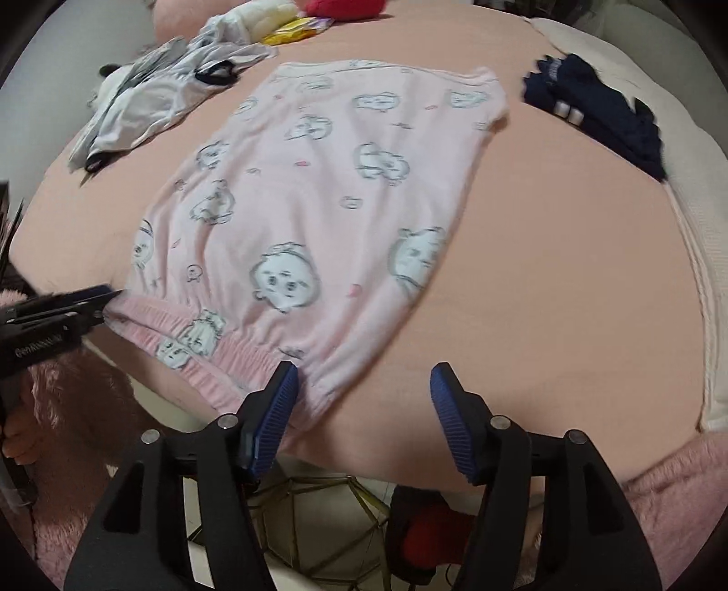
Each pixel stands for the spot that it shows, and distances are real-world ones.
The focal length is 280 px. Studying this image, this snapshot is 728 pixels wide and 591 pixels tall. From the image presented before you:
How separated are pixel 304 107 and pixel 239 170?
10.1 centimetres

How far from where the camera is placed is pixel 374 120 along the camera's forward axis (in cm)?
21.3

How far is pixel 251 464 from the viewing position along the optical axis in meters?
0.064

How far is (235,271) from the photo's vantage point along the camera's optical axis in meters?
0.165

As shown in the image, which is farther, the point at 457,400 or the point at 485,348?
the point at 485,348

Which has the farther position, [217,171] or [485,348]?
[217,171]

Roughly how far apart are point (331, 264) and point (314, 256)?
0.039 feet

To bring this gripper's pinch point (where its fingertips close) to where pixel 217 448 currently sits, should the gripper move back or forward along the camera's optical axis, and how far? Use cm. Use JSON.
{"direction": "back", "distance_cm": 6.6}

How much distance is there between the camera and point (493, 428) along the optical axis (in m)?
0.072

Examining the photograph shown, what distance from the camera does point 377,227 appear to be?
0.564 feet

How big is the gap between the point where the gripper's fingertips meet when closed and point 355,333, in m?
0.026

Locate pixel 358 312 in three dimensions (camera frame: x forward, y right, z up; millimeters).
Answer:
(152, -2, -7)

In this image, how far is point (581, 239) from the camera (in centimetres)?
16.5

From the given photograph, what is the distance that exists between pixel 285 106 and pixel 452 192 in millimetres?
200

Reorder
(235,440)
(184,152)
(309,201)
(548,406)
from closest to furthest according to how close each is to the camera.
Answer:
(235,440), (548,406), (309,201), (184,152)

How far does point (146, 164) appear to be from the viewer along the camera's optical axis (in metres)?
0.238

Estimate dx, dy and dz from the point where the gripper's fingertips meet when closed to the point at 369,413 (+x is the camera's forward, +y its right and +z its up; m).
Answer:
(0.009, 0.002, -0.022)

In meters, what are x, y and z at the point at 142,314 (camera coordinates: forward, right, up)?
(0.153, -0.154, -0.010)

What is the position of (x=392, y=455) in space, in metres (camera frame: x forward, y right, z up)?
(0.129, 0.015, -0.081)

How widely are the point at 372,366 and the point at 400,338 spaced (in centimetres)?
2.1

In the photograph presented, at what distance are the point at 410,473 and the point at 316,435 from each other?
5.4 cm

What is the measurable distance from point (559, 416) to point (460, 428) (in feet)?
0.333

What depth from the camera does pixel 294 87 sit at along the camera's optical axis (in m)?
0.253

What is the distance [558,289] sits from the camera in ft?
0.505

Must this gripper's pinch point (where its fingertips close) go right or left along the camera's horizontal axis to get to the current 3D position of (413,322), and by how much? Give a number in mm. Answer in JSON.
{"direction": "right", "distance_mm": 27}

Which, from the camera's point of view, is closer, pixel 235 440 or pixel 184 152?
pixel 235 440

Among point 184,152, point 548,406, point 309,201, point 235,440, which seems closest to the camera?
point 235,440
